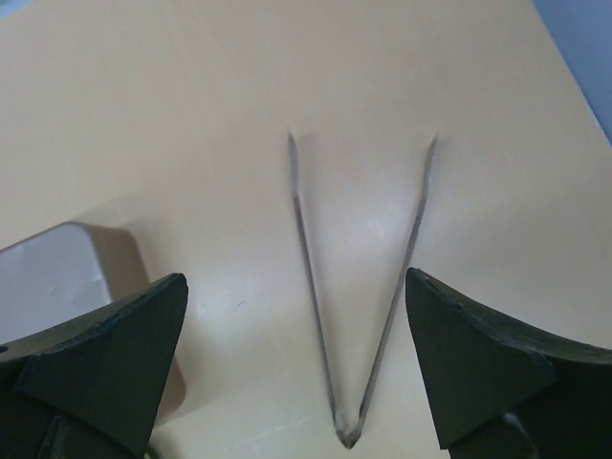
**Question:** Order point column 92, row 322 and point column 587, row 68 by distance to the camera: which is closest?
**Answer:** point column 92, row 322

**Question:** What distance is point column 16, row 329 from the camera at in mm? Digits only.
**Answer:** 292

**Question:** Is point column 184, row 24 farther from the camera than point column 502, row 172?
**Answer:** Yes.

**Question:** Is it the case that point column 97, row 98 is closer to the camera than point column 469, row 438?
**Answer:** No.

